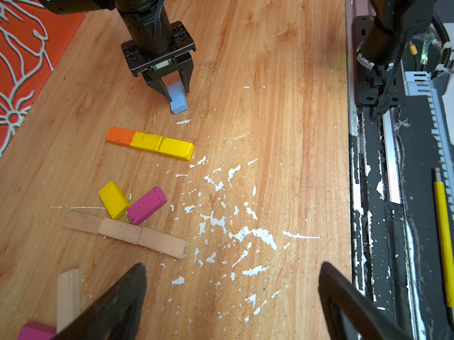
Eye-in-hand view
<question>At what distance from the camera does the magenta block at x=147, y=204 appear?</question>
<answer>0.31 m</answer>
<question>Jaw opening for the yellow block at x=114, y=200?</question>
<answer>0.04 m</answer>
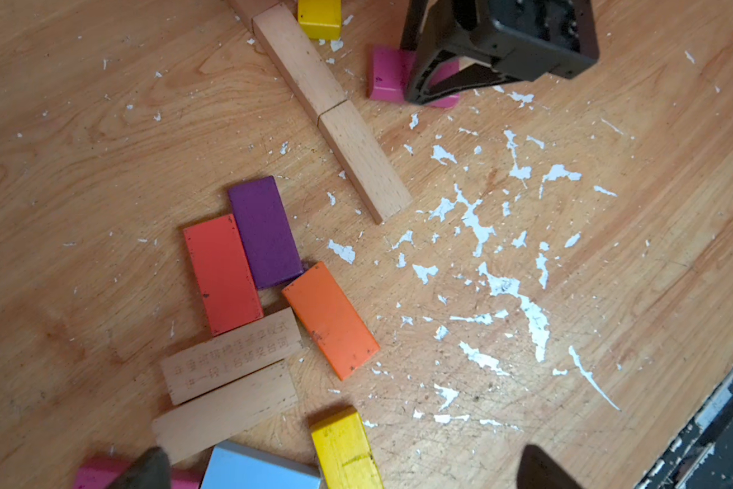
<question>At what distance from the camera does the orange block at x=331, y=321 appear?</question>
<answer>0.22 m</answer>
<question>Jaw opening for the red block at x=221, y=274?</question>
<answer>0.03 m</answer>
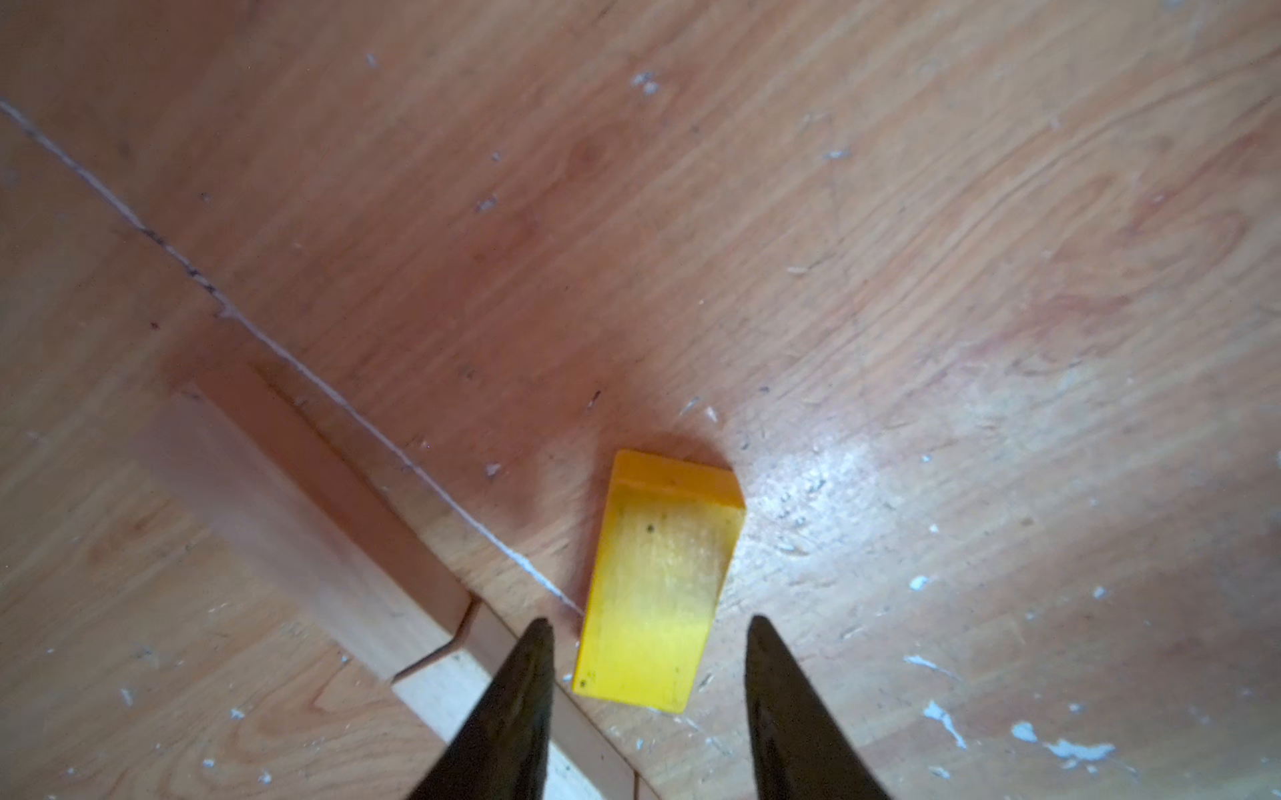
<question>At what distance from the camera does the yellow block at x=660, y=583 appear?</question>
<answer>0.10 m</answer>
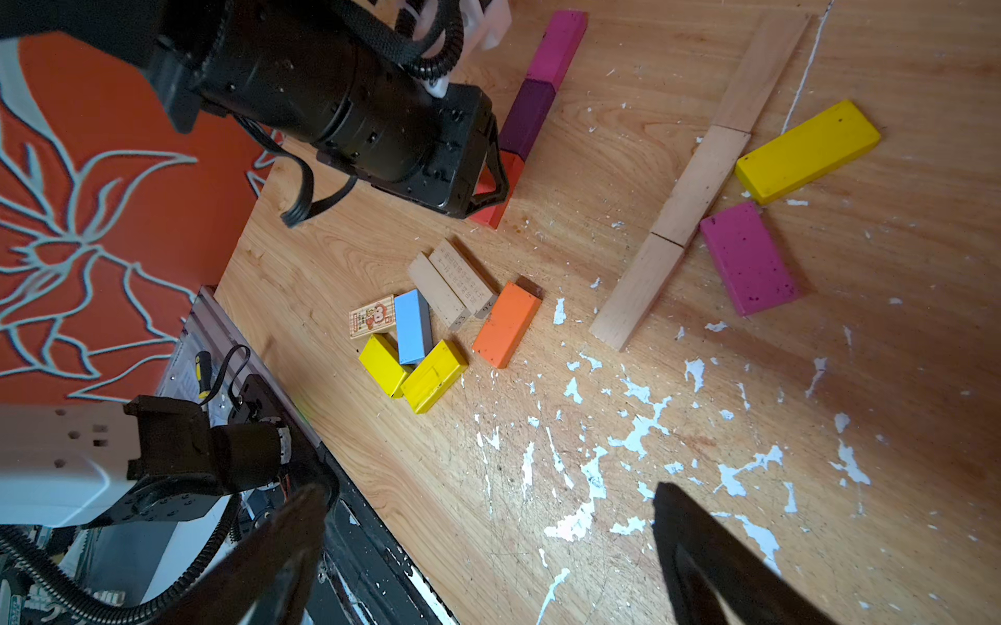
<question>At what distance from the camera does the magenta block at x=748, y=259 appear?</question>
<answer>0.21 m</answer>
